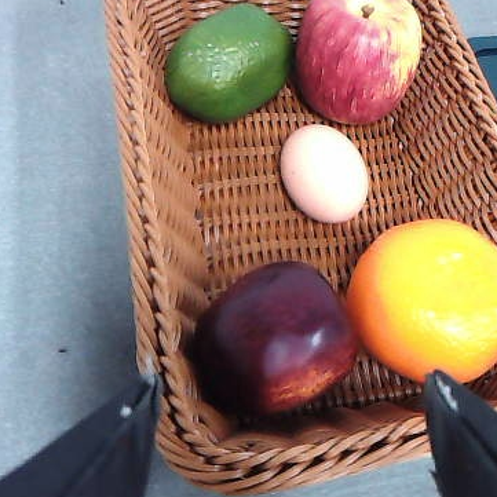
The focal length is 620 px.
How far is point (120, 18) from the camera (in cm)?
32.7
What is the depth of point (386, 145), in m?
0.380
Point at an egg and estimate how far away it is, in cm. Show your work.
Position in the image: (325, 176)
Opposite edges: (288, 138), (360, 210)
Size in pixels = √((360 - 288)² + (210 - 138)²) = 102 px
Real size ≈ 5.4 cm
Distance = focal length × real size / size in pixels = 620 × 5.4 / 102 = 32.8 cm
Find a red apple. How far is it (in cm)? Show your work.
Position in the image: (358, 46)
Opposite edges: (300, 38), (413, 70)
Size in pixels = √((413 - 300)² + (70 - 38)²) = 117 px
Real size ≈ 6.5 cm
Distance = focal length × real size / size in pixels = 620 × 6.5 / 117 = 34.4 cm
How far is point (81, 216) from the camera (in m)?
0.340
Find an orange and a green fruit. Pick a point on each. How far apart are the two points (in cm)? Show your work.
Orange: at (435, 293), depth ≈ 26.4 cm
Green fruit: at (227, 69), depth ≈ 33.0 cm
Difference in the image plane ≈ 14.8 cm
Depth difference = 33.0 - 26.4 = 6.6 cm
Straight-line distance = √(difference in the image plane² + depth difference²) = √(14.8² + 6.6²) = 16.2 cm
